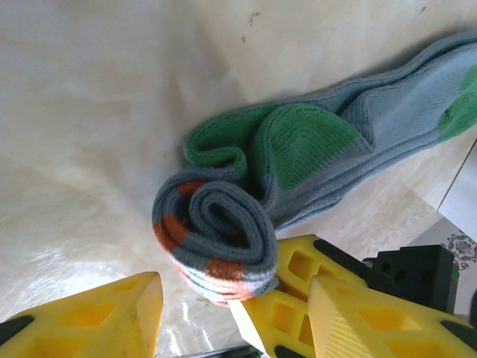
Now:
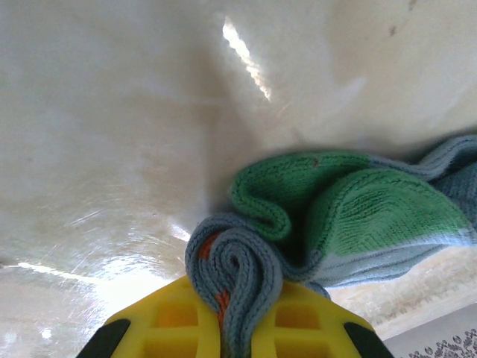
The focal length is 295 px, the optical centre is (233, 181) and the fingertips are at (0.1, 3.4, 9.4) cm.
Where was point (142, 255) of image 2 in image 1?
[83, 238]
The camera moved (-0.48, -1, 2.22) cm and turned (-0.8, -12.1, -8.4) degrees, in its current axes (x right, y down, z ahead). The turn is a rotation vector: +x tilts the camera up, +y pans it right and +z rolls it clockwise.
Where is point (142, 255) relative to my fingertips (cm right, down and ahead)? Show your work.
Same point in image 1: (83, 238)
Lens distortion: small
Corrected for the turn = (83, 238) rotated by (0.8, 12.1, 8.4) degrees = (149, 213)
Disparity in y = 213 - 255 = -42 px
Pixels from centre = 213 - 181 = 32 px
Depth = (focal length · move down - pixels from centre · move ahead) / disparity = (295 · (-1) - 32 · 2.22) / (-42) = (-295 - 71.04) / (-42) = -366.04 / (-42) = 8.7 cm
Right of the camera = (x - centre x) · depth / focal length = (142 - 233) · 8.7 / 295 = -2.7 cm
Down from the camera = (y - centre y) · depth / focal length = (255 - 181) · 8.7 / 295 = 2.2 cm
From the fingertips = (right, down, depth) - fingertips = (-2.7, 2.2, 8.7) - (0.1, 3.4, 9.4) = (-2.8, -1.2, -0.7) cm
Would the fingertips close on that exact spot? maybe
